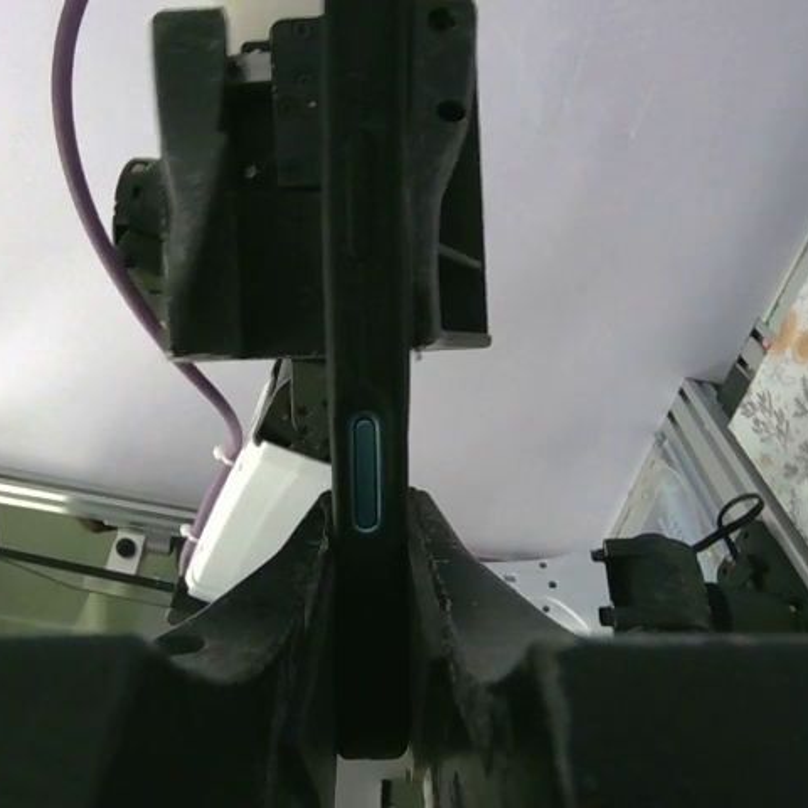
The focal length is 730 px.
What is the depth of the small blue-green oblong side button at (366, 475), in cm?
11.0
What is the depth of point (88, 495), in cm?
86.0
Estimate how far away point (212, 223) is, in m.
0.168
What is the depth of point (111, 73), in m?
0.630
